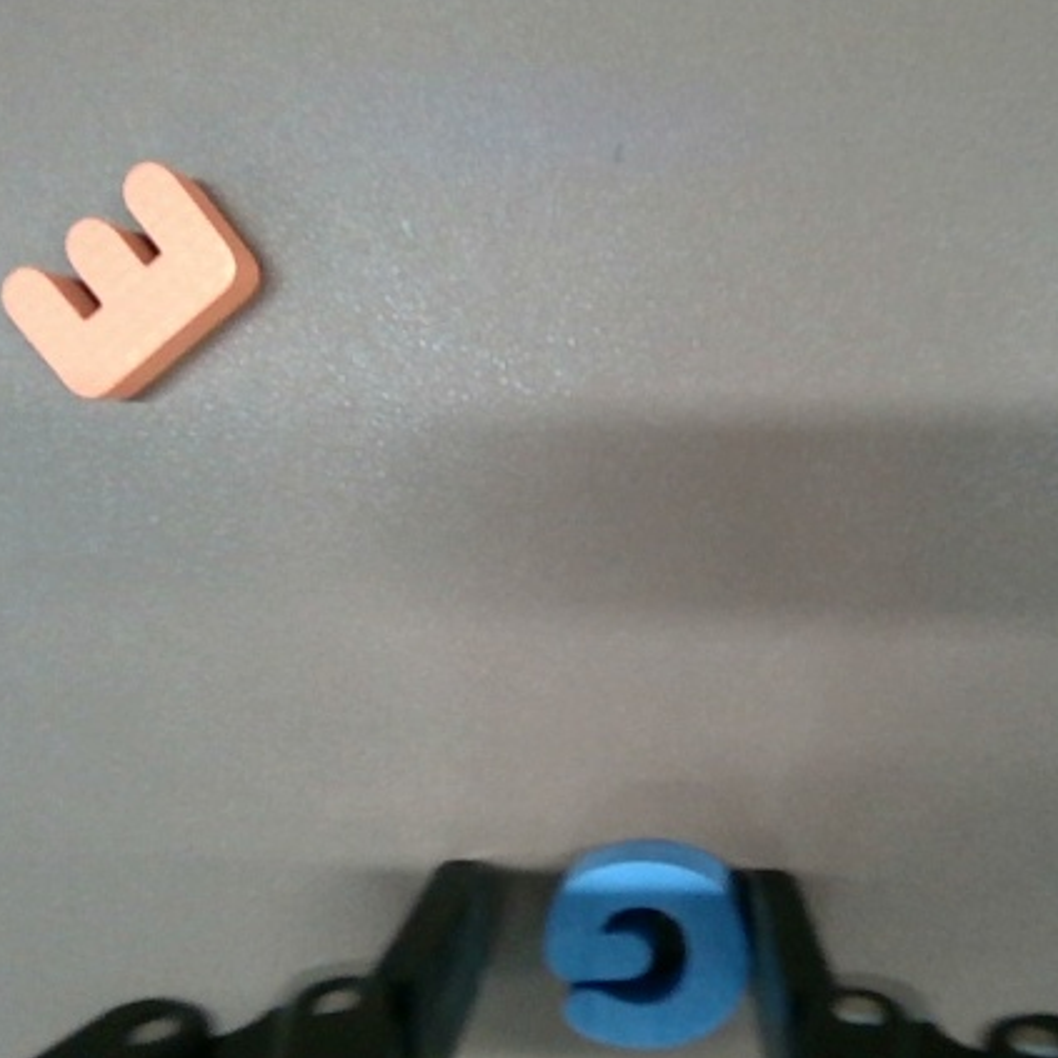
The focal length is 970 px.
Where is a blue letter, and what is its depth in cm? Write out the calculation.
Location: (644, 944)
Edge pixels: (647, 844), (647, 1049)
Size in pixels = 1049 - 844 = 205 px
Real size: about 3.3 cm
Depth = focal length * real size / size in pixels = 970 * 3.3 / 205 = 15.6 cm
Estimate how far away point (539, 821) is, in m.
0.152
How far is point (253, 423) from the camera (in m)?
0.144
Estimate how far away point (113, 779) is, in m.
0.153
